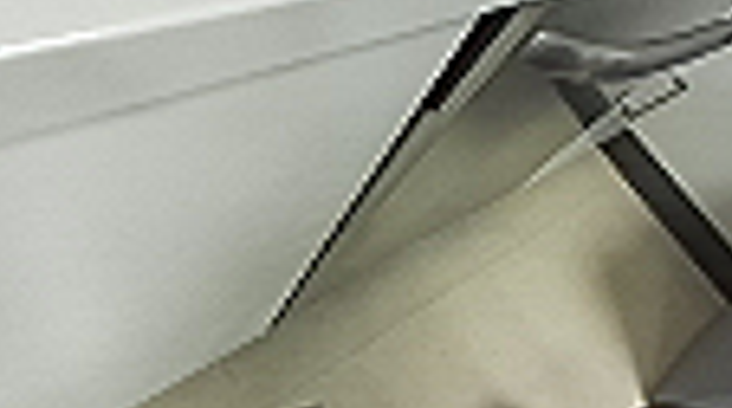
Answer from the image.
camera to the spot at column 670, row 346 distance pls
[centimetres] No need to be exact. Roughly 135 centimetres from the viewpoint.
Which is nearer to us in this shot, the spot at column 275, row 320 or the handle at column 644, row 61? The handle at column 644, row 61 is in front.
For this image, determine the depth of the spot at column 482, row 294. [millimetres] Maybe 1245 millimetres.
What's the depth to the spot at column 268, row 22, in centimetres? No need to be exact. Approximately 22 centimetres.
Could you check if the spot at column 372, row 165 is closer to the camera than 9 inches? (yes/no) No.
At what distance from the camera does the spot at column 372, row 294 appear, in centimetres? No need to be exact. Somewhere near 116 centimetres.
